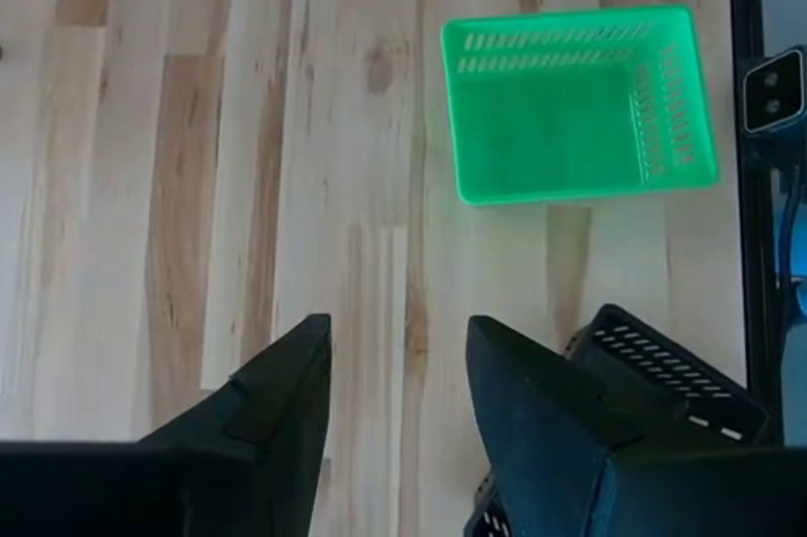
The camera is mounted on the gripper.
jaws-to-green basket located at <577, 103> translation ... Right 138mm; up 27mm; forward 280mm
